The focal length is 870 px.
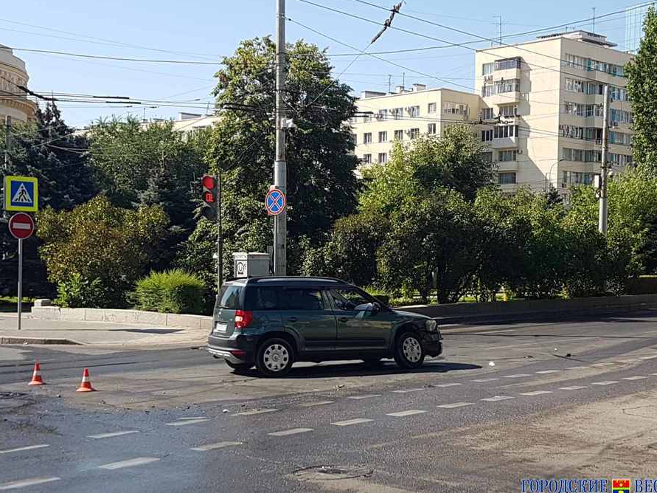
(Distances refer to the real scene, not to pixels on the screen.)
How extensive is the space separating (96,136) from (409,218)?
53.0 metres

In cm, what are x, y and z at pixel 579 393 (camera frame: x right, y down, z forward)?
(381, 223, 1313)

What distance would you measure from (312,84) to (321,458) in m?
30.4

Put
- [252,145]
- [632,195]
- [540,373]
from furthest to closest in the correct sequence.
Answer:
[632,195], [252,145], [540,373]

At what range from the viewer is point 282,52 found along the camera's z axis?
25.7m

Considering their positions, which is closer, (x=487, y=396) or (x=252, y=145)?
(x=487, y=396)

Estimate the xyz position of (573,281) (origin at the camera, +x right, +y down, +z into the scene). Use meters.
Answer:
(11.25, 1.61, 39.85)

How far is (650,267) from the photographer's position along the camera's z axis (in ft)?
192

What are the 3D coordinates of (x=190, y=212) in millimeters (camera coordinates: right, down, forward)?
(-7681, -1870, 48464)

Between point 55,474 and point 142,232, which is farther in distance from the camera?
point 142,232

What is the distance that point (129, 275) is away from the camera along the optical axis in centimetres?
3134

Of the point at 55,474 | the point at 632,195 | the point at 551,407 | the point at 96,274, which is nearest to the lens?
the point at 55,474

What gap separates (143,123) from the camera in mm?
78725

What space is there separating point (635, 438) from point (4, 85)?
75.7m

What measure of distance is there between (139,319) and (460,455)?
19838mm

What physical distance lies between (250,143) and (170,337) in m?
15.7

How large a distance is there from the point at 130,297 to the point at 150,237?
3564 millimetres

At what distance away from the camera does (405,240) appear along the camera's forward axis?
30.2 m

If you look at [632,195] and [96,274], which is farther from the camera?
[632,195]

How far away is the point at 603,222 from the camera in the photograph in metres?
41.6

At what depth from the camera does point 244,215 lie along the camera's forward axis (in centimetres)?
3681

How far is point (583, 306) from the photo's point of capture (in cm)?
3854

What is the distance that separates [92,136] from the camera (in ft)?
261
